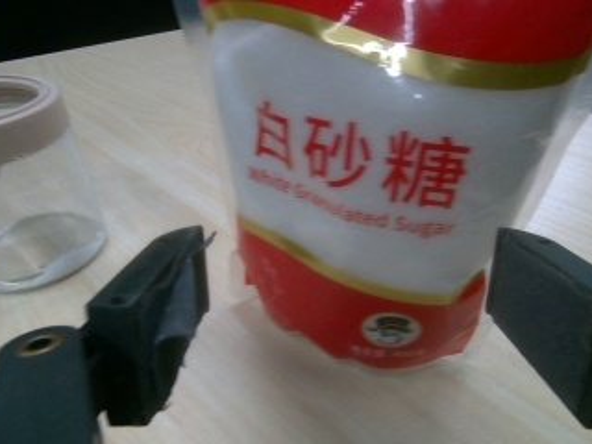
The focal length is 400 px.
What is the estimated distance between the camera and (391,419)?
0.165 meters

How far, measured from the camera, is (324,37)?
0.108 metres

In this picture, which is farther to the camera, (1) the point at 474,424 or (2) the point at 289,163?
(1) the point at 474,424

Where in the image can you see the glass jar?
[6, 185]

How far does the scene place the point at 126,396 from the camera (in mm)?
69

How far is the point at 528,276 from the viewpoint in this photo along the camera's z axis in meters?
0.083

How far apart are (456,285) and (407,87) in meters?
0.068

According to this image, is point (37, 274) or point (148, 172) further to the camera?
point (148, 172)

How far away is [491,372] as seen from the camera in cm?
17.9

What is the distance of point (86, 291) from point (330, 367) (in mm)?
139

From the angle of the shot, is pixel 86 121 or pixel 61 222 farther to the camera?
pixel 86 121

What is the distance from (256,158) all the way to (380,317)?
0.072 m

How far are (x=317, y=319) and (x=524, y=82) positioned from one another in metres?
0.108

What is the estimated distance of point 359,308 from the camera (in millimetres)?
145

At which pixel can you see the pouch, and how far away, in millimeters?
(391, 176), 115 millimeters

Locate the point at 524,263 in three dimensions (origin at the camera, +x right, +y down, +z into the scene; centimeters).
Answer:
(4.9, 0.9, 8.3)

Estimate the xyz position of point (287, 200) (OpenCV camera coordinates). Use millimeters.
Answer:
(-3, -7, 138)

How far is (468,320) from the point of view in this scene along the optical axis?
0.494 feet

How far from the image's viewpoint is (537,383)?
174mm
